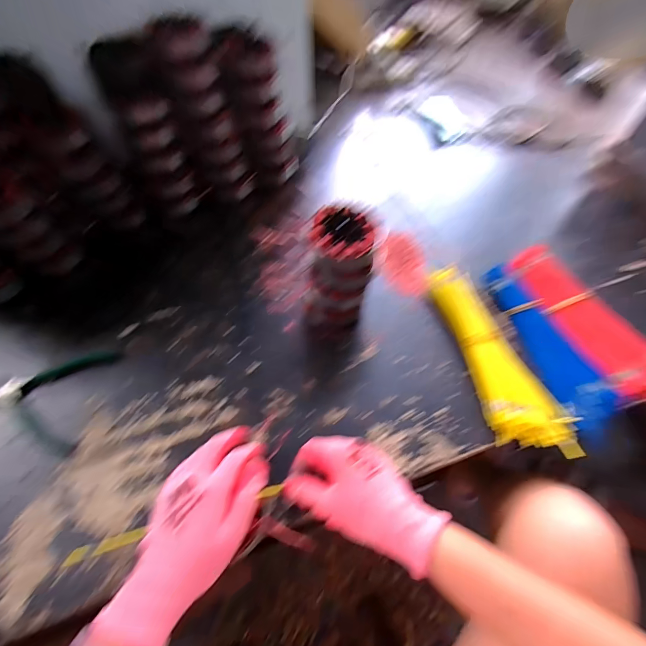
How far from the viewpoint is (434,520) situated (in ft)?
0.917

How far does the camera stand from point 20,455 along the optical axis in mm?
398

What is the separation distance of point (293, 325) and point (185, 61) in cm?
40.5

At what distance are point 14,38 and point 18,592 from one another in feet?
2.240

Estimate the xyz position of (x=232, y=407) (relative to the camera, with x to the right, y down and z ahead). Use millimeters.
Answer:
(-114, 106, 430)

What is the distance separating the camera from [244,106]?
0.578 m

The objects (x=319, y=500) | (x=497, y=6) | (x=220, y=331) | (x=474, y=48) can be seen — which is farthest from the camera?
(x=497, y=6)

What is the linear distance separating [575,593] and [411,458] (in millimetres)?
178

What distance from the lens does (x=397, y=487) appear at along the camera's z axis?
1.026 feet

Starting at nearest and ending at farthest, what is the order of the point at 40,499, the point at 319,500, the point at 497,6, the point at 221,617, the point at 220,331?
the point at 319,500 → the point at 40,499 → the point at 220,331 → the point at 221,617 → the point at 497,6

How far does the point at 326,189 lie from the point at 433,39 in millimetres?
818

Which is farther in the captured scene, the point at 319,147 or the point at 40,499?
the point at 319,147

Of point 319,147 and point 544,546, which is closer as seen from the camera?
point 544,546

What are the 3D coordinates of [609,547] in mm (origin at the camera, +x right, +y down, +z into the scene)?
(268, 210, 318)

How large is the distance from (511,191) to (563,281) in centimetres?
30.1

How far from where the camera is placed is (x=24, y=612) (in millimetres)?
312

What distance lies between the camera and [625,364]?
1.401 ft

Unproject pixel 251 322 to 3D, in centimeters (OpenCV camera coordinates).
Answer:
(-10.7, -0.1, 50.5)

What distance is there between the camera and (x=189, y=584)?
27.2 cm

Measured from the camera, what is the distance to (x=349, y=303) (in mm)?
476

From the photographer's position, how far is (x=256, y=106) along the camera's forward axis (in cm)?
58.8

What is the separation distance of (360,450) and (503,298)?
339 millimetres

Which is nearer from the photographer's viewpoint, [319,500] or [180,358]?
[319,500]
